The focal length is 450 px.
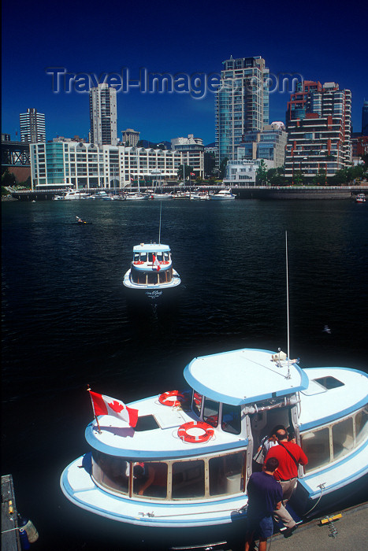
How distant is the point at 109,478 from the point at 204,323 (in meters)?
19.6

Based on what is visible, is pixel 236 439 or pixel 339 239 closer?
pixel 236 439

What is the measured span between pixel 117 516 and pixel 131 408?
2.43m

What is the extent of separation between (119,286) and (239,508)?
31460 mm

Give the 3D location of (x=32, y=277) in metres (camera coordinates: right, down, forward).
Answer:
(-15.47, 0.20, 45.81)

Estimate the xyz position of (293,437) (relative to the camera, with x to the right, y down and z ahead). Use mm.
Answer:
(2773, 4100, 11344)

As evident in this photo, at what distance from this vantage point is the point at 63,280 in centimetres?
4406

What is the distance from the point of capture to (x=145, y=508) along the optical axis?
34.2 feet

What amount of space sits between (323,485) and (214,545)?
10.0ft

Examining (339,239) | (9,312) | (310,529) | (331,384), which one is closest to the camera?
(310,529)

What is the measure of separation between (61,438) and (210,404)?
26.1ft

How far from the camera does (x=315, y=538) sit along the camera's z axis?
973cm

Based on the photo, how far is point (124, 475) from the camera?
10.8 meters

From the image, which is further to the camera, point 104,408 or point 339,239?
point 339,239

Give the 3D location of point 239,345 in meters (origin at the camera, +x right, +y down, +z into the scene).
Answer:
(3.22, 4.12, 26.19)

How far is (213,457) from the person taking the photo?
10.6 m

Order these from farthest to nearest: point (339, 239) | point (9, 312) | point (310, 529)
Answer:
1. point (339, 239)
2. point (9, 312)
3. point (310, 529)

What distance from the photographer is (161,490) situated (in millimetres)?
10578

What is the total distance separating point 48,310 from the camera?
33312 mm

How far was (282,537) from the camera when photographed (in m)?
9.96

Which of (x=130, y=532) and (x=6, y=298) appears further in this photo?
(x=6, y=298)

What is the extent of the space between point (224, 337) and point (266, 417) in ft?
53.2

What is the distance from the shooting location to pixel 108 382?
21.4 meters
